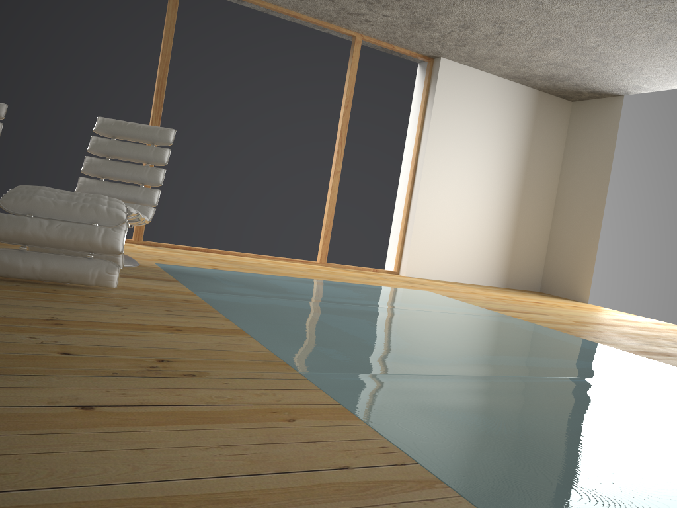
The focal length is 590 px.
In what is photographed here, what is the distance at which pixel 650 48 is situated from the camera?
5.21 m

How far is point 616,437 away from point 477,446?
1.82 feet

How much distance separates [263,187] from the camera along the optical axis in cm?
580

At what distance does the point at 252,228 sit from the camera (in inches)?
228

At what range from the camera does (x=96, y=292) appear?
8.95 feet

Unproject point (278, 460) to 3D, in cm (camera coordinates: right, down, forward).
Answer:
(-12, 47, 122)

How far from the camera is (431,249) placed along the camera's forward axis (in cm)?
664

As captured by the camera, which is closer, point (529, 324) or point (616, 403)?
point (616, 403)

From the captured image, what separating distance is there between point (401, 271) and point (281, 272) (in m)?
2.10

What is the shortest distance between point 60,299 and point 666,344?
13.0ft

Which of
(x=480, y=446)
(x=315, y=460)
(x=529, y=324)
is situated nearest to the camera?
(x=315, y=460)

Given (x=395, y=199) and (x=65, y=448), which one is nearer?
(x=65, y=448)

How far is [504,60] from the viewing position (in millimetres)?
6212

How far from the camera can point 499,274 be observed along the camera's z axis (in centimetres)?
715

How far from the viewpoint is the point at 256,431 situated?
53.3 inches

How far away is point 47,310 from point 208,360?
2.51 feet

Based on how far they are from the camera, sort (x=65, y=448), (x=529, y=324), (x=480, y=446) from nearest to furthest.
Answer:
(x=65, y=448), (x=480, y=446), (x=529, y=324)

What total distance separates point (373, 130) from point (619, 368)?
397 cm

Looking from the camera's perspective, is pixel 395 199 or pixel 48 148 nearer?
pixel 48 148

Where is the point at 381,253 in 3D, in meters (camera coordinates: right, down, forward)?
(0.47, 0.18, 6.51)

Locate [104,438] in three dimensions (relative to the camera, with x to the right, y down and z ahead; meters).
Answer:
(-0.47, 0.41, 1.19)

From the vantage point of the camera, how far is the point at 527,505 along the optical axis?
3.91ft

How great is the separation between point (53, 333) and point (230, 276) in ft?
7.19
